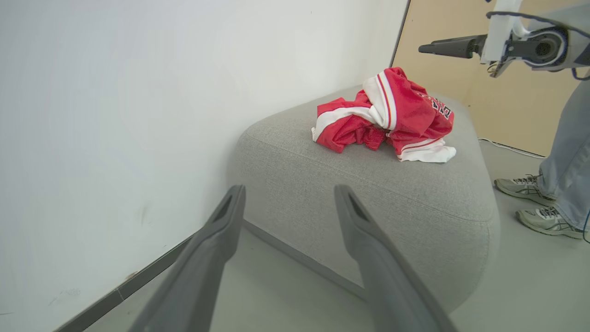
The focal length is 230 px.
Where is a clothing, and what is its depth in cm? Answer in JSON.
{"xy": [394, 114], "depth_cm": 36.4}
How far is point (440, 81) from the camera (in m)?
1.641
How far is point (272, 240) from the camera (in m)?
0.555
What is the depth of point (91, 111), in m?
0.303
